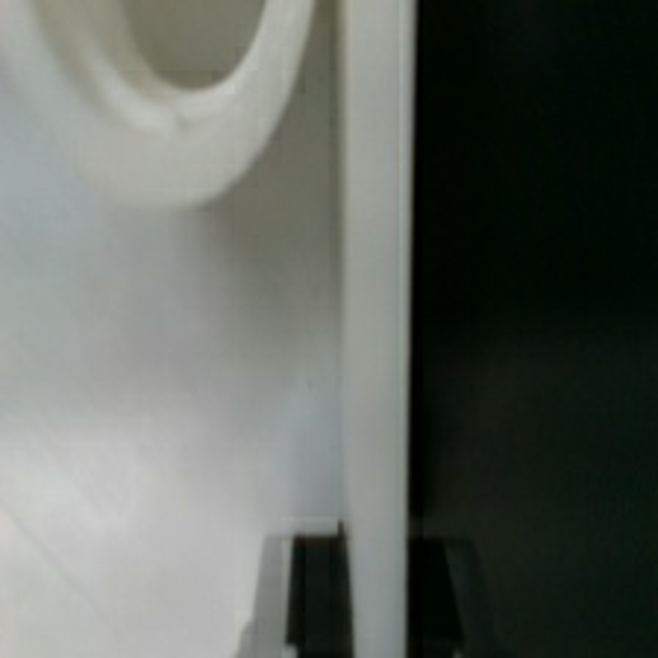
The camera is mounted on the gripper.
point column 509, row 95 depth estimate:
0.077 metres
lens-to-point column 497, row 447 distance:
0.074 metres
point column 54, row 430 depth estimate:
0.076 metres
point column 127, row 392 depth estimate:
0.081 metres
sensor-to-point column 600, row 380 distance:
0.089 metres
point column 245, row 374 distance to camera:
0.082 metres
